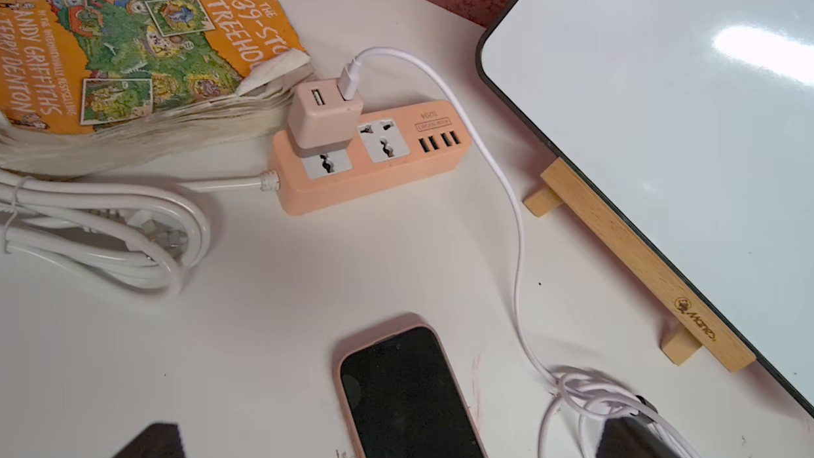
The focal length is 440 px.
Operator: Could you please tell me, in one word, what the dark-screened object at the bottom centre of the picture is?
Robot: Phone
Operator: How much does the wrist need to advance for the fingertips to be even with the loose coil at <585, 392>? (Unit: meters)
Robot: roughly 0.162 meters
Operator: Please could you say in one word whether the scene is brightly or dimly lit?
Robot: Brightly
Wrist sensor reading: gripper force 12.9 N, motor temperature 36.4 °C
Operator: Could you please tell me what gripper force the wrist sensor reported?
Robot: 12.9 N
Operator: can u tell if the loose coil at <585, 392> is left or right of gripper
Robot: right
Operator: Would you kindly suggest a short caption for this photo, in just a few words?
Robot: Power strip and whiteboard on a white table
